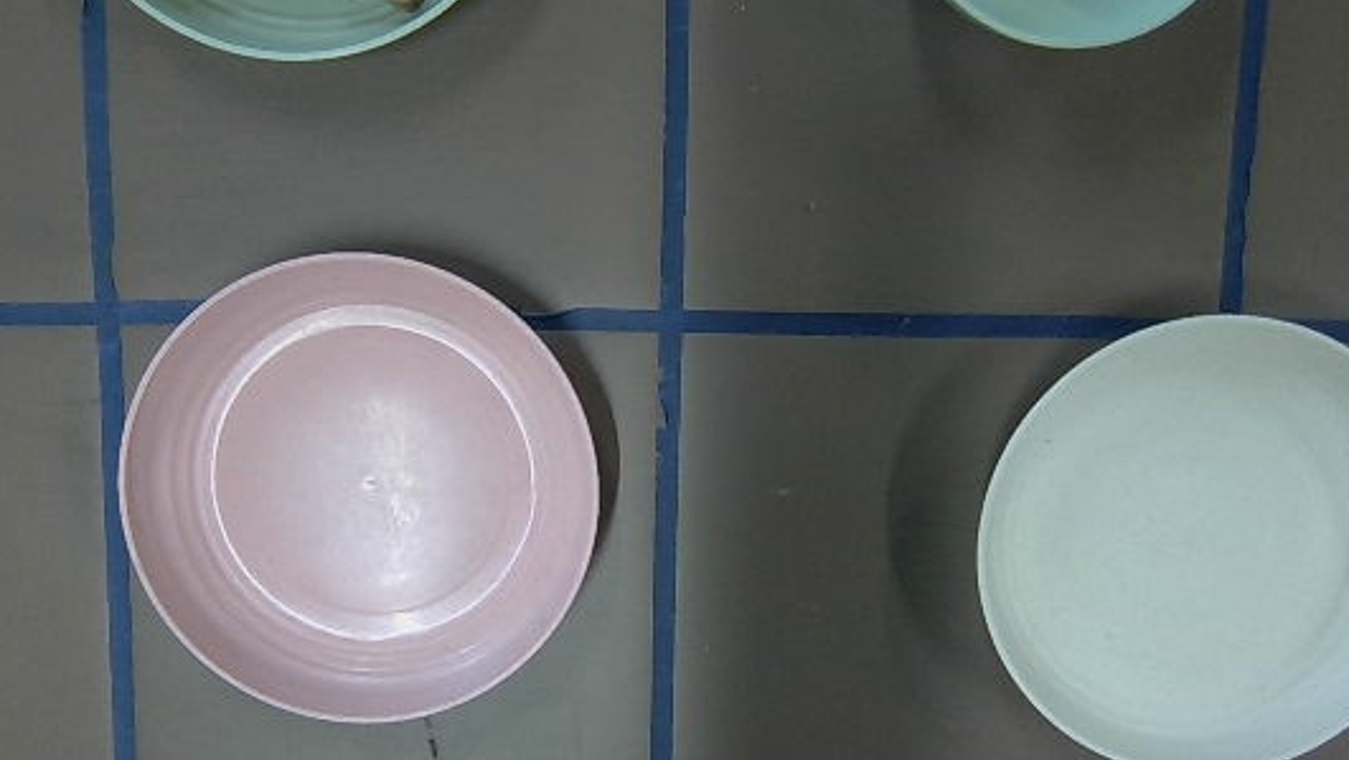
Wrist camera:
Would the pink plate at pixel (359, 489) sit on the left once the photo is rotated through 180 degrees? no
If the robot turned its wrist camera as little as possible so that the cream-white plate at pixel (1213, 527) just slipped out of view, would it turn right or left? left
